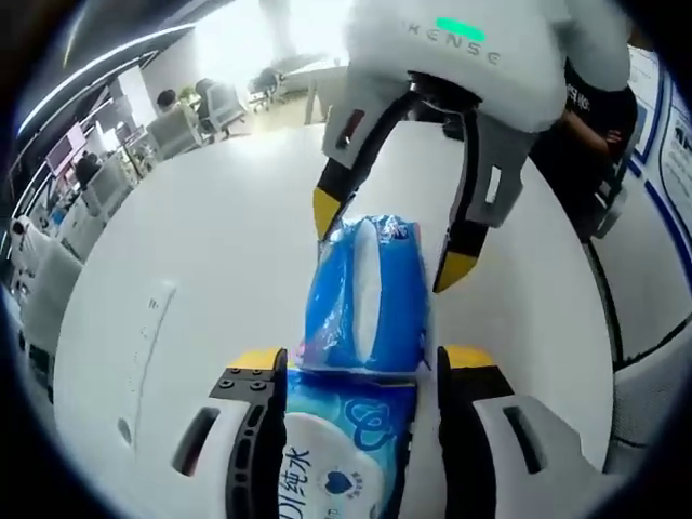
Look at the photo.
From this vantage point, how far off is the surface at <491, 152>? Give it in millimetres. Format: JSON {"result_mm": 87}
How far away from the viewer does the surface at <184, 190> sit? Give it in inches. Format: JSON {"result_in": 15.4}
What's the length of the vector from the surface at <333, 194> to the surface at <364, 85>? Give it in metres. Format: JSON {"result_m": 0.068}
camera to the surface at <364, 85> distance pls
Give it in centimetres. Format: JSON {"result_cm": 9.0}
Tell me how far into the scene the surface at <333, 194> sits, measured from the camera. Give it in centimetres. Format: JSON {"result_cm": 13.8}
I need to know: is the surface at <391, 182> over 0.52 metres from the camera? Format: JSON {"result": false}
